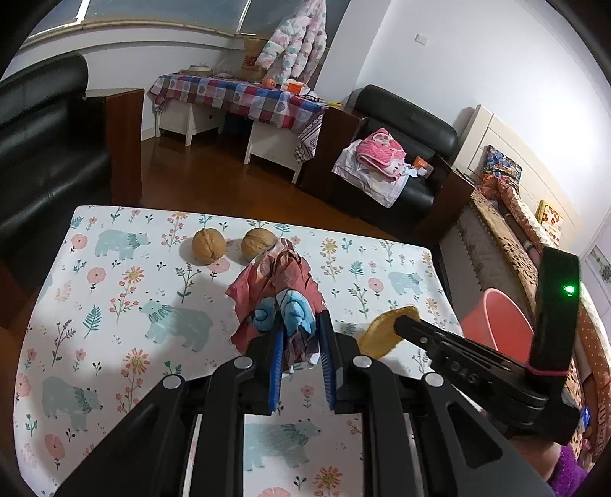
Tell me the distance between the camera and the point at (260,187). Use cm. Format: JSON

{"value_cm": 130.8}

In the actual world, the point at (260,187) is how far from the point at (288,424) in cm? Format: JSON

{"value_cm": 130.5}

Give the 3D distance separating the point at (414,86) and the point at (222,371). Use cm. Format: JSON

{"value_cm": 202.2}

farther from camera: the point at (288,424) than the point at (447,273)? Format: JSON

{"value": false}

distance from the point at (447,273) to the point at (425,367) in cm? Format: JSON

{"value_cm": 107.2}

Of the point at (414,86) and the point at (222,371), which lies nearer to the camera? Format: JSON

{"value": "point at (222,371)"}

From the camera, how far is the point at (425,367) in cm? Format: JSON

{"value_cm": 21.4}

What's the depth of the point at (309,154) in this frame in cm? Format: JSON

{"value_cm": 120.1}

